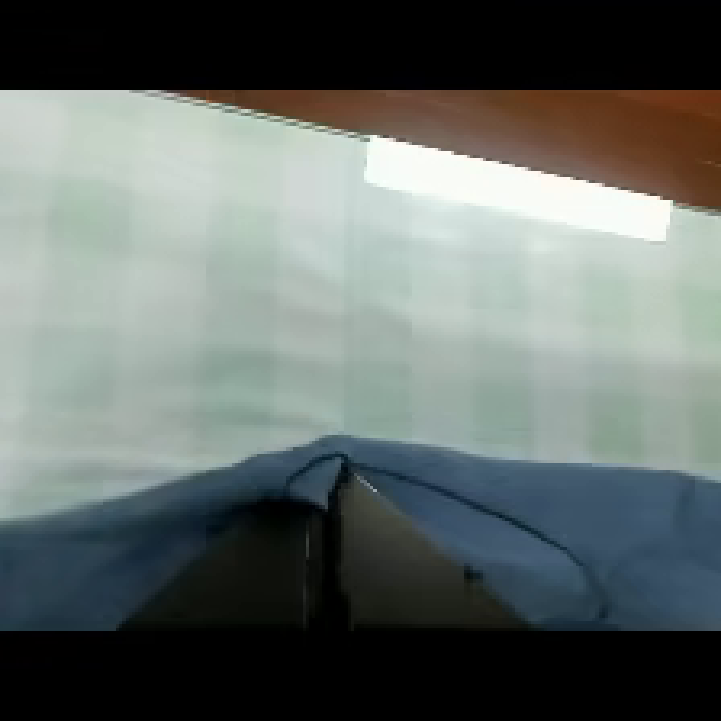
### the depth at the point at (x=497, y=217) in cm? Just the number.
46.7

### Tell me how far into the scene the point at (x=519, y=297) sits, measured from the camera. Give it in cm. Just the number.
45.6

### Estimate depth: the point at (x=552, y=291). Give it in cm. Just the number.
46.6

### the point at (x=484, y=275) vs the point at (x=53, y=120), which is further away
point at (x=484, y=275)

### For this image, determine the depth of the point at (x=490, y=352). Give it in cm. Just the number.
44.0

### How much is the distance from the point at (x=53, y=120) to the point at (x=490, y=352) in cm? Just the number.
26.2

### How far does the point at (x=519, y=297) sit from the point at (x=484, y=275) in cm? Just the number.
2.6

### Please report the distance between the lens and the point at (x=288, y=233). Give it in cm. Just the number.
41.6

